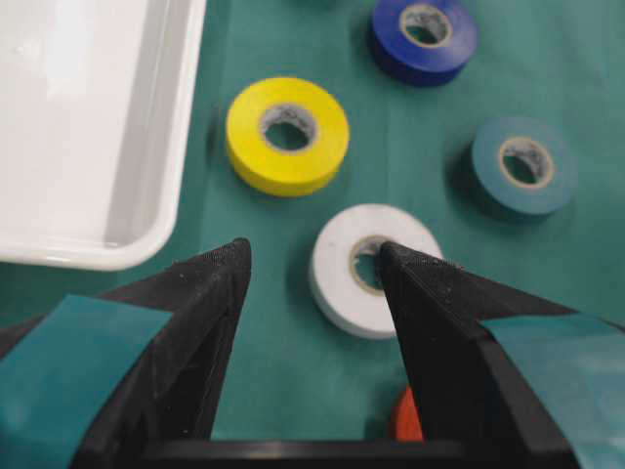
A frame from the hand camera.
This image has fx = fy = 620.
camera range to the yellow roll seen at 245,147 - 33.4 centimetres.
the white roll seen at 337,283 camera range - 31.2 centimetres.
point 91,403 z distance from camera - 6.9 centimetres.
camera-to-point 270,265 distance - 32.9 centimetres.
lens-to-point 544,124 distance - 37.4 centimetres.
lens-to-point 244,193 distance - 34.2 centimetres.
